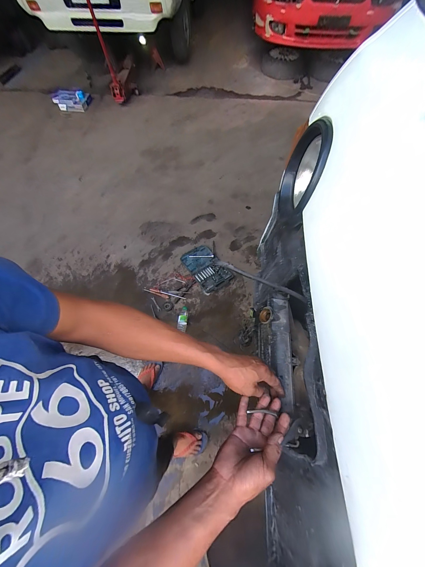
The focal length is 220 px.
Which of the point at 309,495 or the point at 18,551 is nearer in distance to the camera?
the point at 18,551

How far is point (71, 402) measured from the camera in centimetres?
26.9

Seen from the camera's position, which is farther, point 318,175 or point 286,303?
point 286,303

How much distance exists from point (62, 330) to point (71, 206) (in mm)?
1901

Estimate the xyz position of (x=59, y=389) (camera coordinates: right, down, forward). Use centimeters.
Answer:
(-17.8, 12.2, 25.7)

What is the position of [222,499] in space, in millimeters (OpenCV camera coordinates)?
(14, 315, 323)

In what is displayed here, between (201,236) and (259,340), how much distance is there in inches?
43.71

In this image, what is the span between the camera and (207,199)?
1.85m

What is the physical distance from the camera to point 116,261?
5.295 ft

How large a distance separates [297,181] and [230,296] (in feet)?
3.32

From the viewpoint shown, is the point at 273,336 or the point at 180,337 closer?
the point at 180,337

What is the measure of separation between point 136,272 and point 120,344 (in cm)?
128.6

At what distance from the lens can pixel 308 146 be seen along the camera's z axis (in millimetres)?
551

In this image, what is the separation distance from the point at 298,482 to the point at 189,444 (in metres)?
0.82

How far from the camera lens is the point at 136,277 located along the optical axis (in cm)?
156.2

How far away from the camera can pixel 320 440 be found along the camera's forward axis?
37.8cm

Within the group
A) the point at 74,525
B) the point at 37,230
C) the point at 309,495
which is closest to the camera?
the point at 74,525

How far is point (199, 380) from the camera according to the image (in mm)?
1287

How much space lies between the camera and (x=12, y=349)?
0.696ft

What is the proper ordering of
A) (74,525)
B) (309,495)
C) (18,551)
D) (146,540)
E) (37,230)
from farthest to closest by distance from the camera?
(37,230) > (309,495) > (146,540) > (74,525) > (18,551)

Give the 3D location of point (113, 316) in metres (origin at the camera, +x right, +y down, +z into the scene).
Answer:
(-0.160, 0.054, 0.357)

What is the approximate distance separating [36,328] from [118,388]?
15.9 centimetres

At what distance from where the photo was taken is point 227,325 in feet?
4.74
